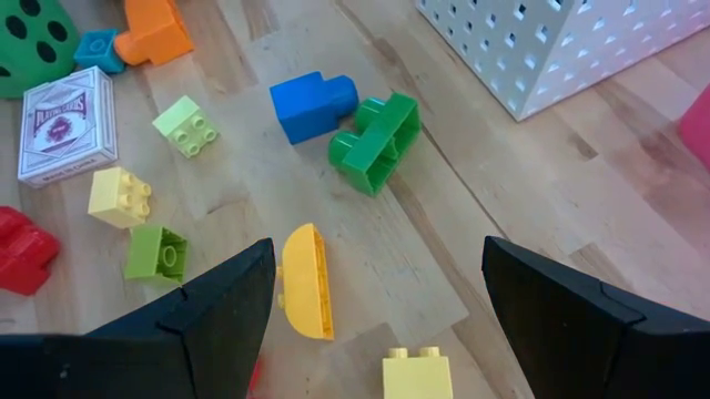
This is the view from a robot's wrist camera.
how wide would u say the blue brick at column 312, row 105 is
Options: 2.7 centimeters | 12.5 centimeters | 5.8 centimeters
5.8 centimeters
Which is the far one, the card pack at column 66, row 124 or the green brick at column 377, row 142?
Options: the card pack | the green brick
the card pack
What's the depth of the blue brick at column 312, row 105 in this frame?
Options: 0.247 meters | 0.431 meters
0.247 meters
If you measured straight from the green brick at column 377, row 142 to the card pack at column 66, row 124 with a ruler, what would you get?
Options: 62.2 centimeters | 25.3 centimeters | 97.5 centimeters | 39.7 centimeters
25.3 centimeters
